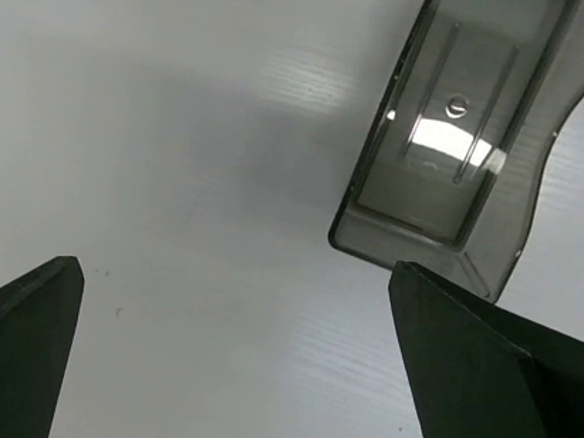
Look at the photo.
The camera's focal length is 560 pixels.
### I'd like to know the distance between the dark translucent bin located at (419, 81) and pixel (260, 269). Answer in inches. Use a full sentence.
The Euclidean distance from the dark translucent bin located at (419, 81) to pixel (260, 269) measures 5.4 inches.

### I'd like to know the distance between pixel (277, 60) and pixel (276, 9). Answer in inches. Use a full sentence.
The Euclidean distance from pixel (277, 60) to pixel (276, 9) measures 1.1 inches.

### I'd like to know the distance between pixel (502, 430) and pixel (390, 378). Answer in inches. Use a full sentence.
The Euclidean distance from pixel (502, 430) to pixel (390, 378) measures 10.2 inches.

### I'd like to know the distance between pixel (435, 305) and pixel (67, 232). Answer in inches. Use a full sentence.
The Euclidean distance from pixel (435, 305) to pixel (67, 232) measures 11.0 inches.

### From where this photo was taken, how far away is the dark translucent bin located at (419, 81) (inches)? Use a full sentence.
From the lens, the dark translucent bin located at (419, 81) is about 11.7 inches away.

